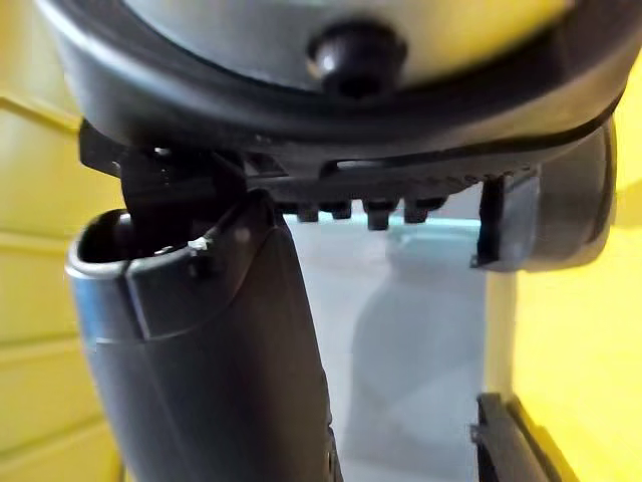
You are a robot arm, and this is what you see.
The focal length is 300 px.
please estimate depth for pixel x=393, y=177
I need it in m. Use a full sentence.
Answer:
Pixel x=393, y=177 lies at roughly 0.075 metres from the camera.
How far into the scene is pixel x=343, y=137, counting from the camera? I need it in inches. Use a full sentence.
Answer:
Pixel x=343, y=137 sits 2.3 inches from the camera.
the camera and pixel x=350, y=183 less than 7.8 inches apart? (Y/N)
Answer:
Y.
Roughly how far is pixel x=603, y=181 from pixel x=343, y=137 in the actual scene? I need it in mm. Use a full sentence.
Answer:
distance from pixel x=603, y=181 to pixel x=343, y=137 is roughly 161 millimetres
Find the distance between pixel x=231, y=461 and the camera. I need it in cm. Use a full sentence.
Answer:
From where the picture was taken, pixel x=231, y=461 is about 6.3 centimetres away.
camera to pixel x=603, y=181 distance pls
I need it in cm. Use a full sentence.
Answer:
Along the camera's viewing axis, pixel x=603, y=181 is 14.7 centimetres out.
